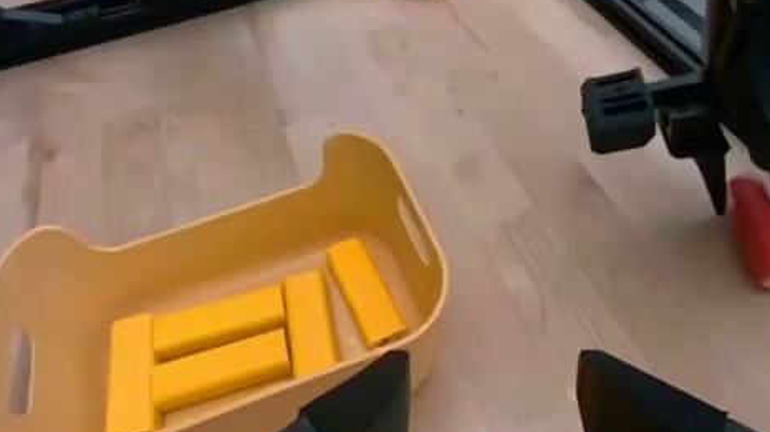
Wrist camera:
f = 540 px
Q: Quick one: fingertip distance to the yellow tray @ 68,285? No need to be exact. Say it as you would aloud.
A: Two hundred seventy-four millimetres
